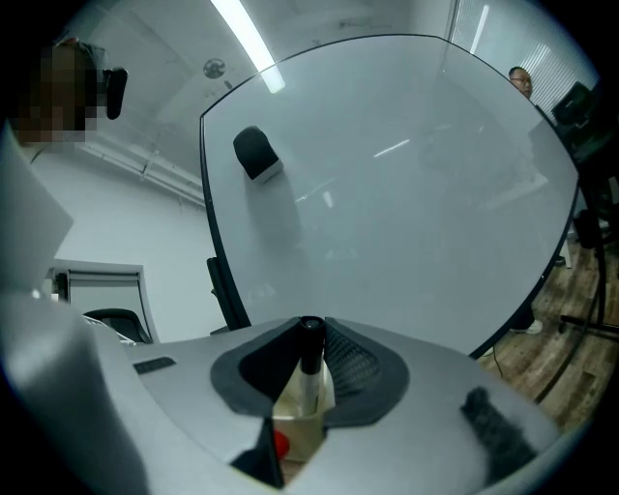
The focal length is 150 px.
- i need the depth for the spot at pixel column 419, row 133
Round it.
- 16 cm
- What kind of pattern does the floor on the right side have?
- The floor has a brown wood-grain plank pattern.
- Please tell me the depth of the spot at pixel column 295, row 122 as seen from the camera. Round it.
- 22 cm
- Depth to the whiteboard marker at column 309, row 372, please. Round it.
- 10 cm
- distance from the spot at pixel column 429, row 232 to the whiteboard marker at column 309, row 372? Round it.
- 19 cm
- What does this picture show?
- A wide-angle view from a gripper holding a marker-like object in front of a whiteboard with an eraser on it, in an office-like room with people nearby.
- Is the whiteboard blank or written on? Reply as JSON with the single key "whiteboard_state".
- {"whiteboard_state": "blank"}
